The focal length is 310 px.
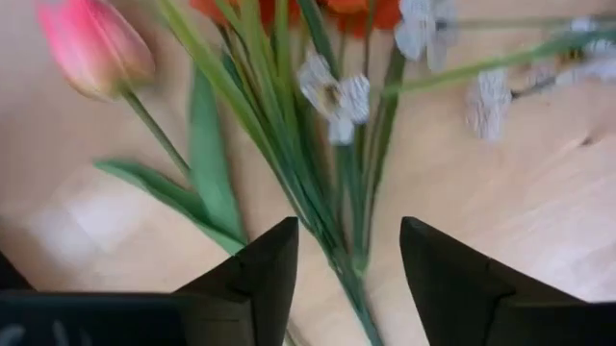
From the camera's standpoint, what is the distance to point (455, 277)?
6.6 cm

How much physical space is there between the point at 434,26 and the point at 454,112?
3.9 cm

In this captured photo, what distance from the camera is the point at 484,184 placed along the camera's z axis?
0.488 feet

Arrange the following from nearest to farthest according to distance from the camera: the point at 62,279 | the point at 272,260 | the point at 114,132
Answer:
the point at 272,260
the point at 114,132
the point at 62,279

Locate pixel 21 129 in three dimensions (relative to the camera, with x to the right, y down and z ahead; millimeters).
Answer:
(-153, -25, 163)

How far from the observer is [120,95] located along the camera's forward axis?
13.4 centimetres

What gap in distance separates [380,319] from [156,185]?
0.138 m

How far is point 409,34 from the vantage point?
0.124 meters

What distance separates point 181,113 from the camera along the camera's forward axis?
0.154 metres

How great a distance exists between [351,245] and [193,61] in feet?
0.381

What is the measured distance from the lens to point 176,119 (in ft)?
0.508

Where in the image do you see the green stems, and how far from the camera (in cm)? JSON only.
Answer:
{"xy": [336, 221], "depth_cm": 15.5}

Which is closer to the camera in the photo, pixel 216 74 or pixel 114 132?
pixel 216 74

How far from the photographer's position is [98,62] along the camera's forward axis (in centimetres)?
12.4

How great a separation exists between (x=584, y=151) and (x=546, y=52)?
0.162 ft

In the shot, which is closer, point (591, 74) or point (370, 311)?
point (591, 74)

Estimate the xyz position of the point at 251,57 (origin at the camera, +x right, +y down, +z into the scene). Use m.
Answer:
(-0.026, -0.052, 0.136)

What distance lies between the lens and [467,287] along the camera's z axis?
62 millimetres
